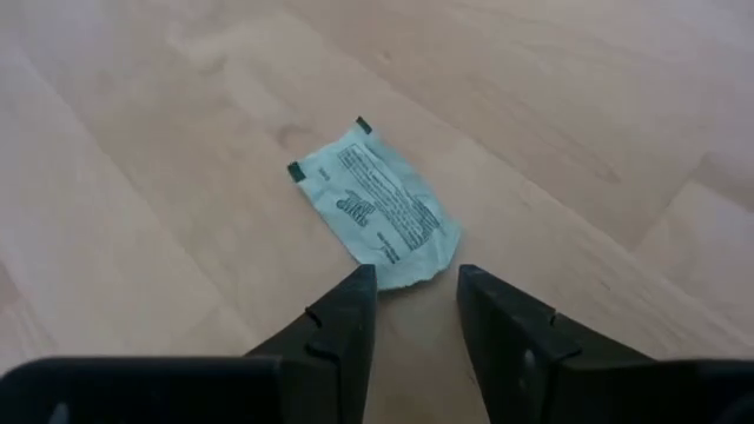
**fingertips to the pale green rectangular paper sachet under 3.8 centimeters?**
yes

